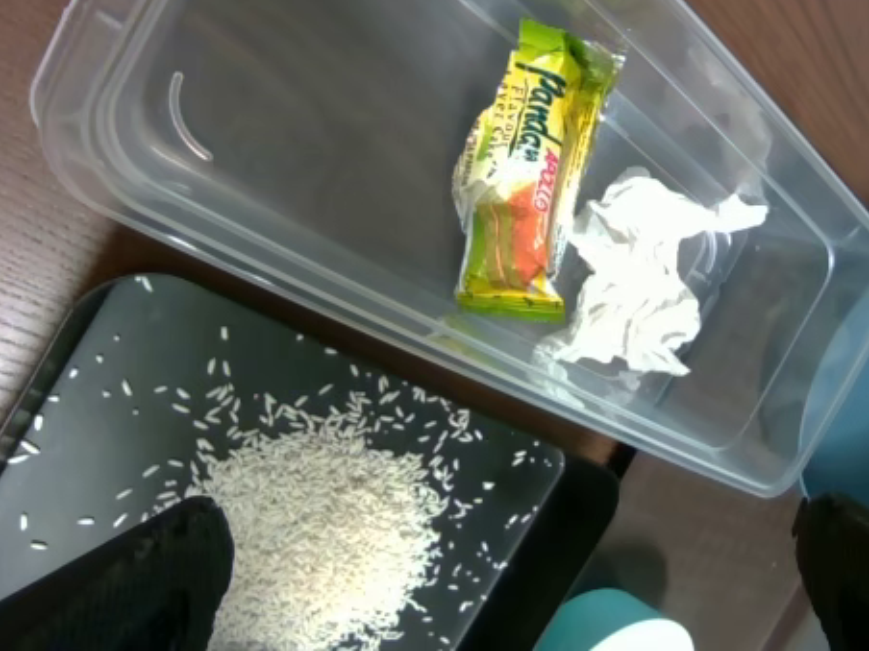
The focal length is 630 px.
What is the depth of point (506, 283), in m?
0.259
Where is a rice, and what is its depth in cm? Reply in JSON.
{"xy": [322, 525], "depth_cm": 29.8}
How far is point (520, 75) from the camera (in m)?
0.244
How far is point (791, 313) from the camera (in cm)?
32.4
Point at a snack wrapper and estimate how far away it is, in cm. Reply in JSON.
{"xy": [523, 171], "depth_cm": 25.1}
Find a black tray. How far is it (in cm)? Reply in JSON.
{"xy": [22, 507], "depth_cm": 23.2}
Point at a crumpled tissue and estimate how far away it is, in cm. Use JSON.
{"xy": [645, 275], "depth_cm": 30.2}
